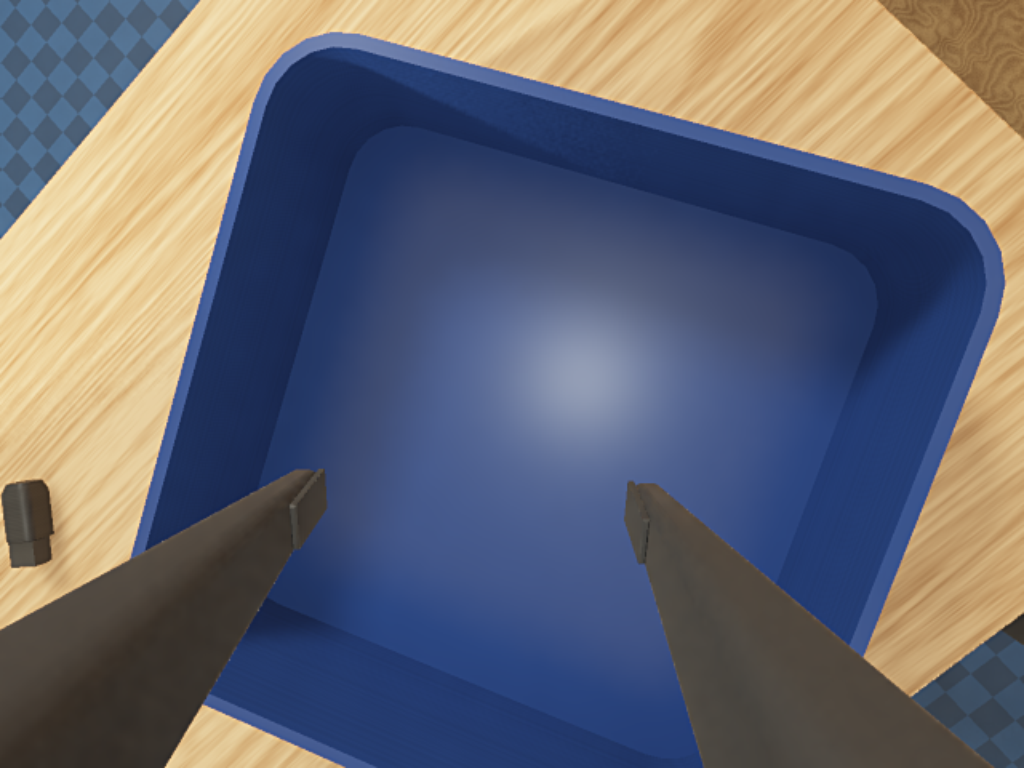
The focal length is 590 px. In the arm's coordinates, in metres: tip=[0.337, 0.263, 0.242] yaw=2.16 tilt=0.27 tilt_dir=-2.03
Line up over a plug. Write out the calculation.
Plug: pixel (28, 522)
Where the gripper would land: (540, 423)
Error right in the picture ≈ -0.303 m
Error up in the picture ≈ -0.074 m
Picture right, in the arm's axes = (cos(yaw), sin(yaw)) = (cos(2.16), sin(2.16)) = (-0.556, 0.831)
Picture up, in the arm's axes = (-sin(yaw), cos(yaw)) = (-0.831, -0.556)
Move = error right × picture right + error up × picture up = -0.303 × (-0.556, 0.831) + (-0.074) × (-0.831, -0.556) = (0.230, -0.211) m
New position = tip + move = (0.337, 0.263) + (0.230, -0.211) = (0.567, 0.052) m
Length of the move = √(0.230² + (-0.211)²) = 0.312 m
Lined up before moving (within 0.02 m)? 0.312 ≥ 0.02, so no
